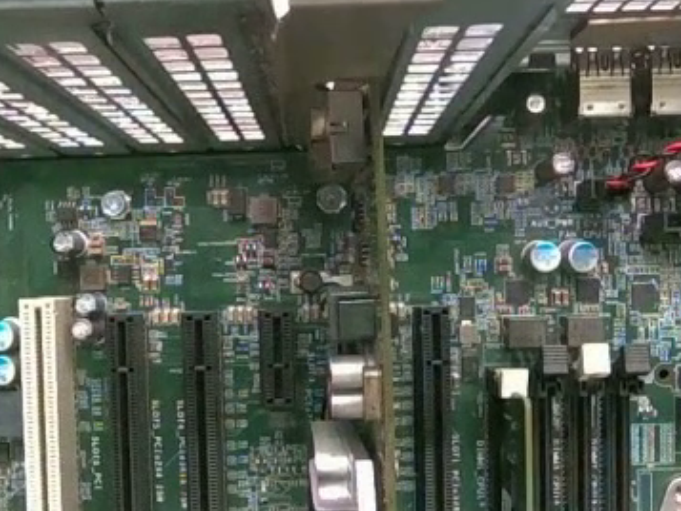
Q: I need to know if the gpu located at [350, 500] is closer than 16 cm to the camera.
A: Yep.
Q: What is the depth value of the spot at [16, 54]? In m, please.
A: 0.114 m.
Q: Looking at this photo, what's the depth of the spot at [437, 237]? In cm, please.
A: 20.4 cm.
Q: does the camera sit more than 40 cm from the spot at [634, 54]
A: Nope.
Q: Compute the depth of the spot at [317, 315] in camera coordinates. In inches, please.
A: 8.0 in.
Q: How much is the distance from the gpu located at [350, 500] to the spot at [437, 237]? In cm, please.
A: 9.4 cm.
